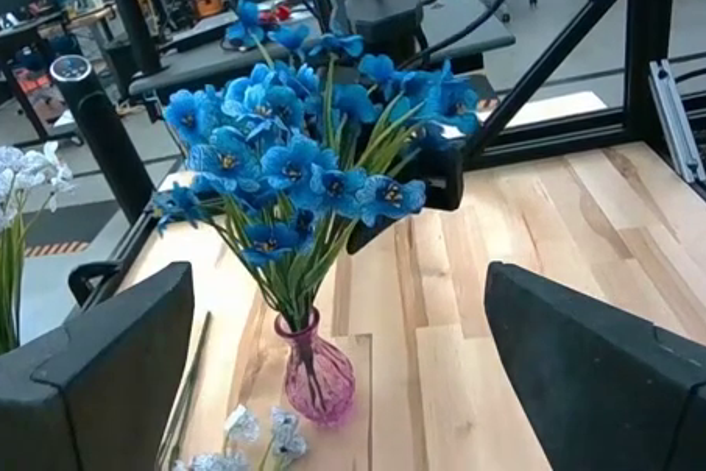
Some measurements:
Distance from the jaw tips to the blue flowers near column 292, row 158 along the approach axis?
(1) 3.7 centimeters
(2) 14.1 centimeters
(3) 7.2 centimeters

2

Find the left/right offset of the blue flowers near column 292, row 158 relative to the tips of the gripper. Answer in centimeters.

1.2 centimeters to the left.

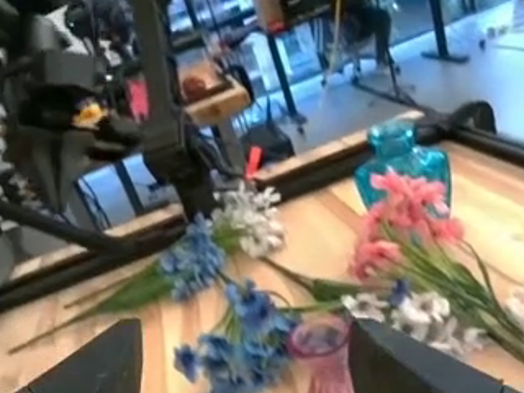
Distance from the jaw tips to the blue blooms near column 228, row 334 along the approach axis?
(1) 33.8 centimeters
(2) 98.9 centimeters
(3) 48.4 centimeters
(4) 69.1 centimeters

1

